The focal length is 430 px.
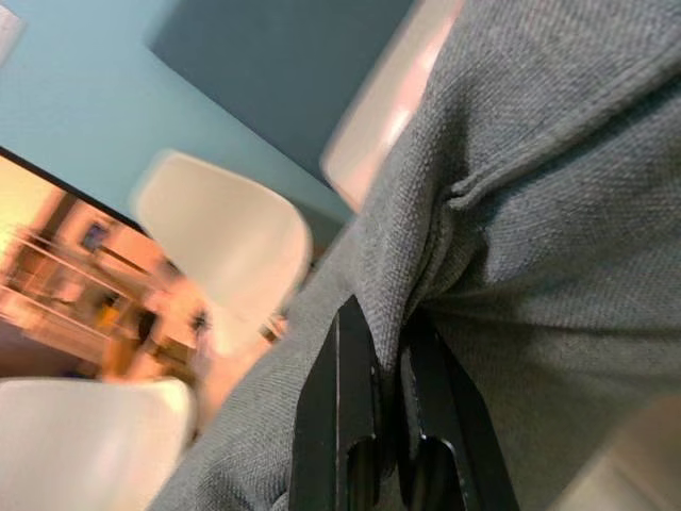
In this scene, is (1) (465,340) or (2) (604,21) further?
(1) (465,340)

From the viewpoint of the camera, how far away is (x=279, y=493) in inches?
3.91

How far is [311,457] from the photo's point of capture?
0.219ft

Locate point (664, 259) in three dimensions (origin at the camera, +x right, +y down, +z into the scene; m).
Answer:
(0.056, 0.001, 0.074)

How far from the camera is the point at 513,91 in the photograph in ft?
0.23

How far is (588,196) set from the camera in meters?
0.07

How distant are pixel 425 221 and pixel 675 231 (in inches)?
1.57

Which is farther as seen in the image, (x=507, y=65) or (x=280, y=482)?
(x=280, y=482)

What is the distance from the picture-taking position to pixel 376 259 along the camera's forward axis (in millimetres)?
86

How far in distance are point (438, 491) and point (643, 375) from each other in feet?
0.21

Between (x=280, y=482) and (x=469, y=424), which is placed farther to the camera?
(x=280, y=482)

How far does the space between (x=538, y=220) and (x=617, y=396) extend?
2.70 inches

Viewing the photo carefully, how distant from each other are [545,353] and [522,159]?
5.3 cm

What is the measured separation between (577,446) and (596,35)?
0.342ft

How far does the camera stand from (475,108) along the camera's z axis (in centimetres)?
7.4

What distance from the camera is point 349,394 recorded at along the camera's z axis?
0.07 metres

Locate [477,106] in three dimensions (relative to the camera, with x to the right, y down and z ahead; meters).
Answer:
(0.024, -0.025, 0.074)

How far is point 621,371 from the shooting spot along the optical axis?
0.328 ft

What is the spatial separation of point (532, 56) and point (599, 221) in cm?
2.8

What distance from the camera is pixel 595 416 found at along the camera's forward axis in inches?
4.49

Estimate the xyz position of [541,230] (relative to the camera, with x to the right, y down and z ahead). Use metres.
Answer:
(0.034, -0.003, 0.073)
